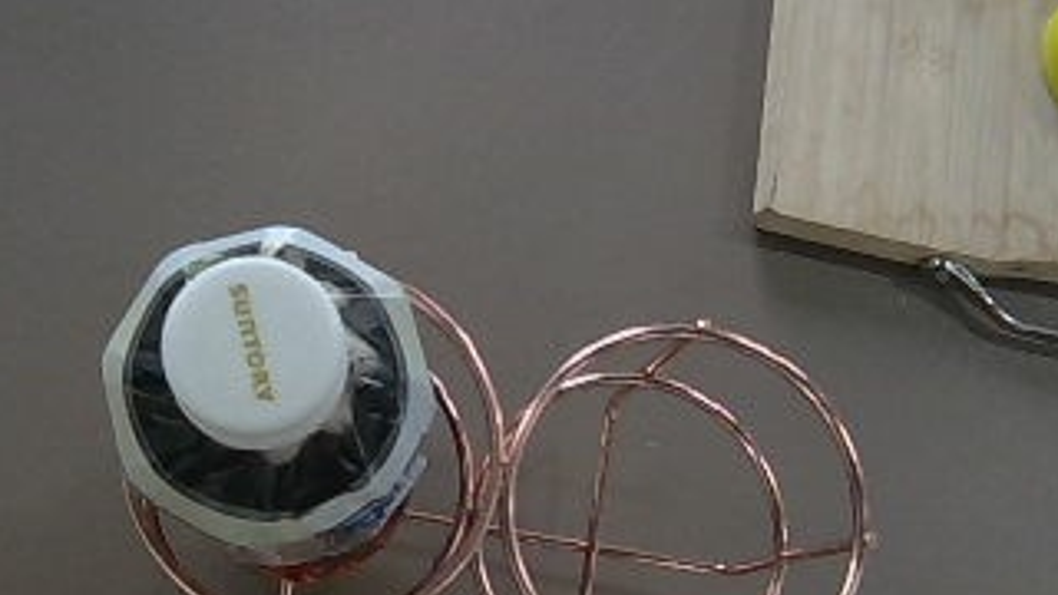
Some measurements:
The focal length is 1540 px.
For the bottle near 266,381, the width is 2.9in.
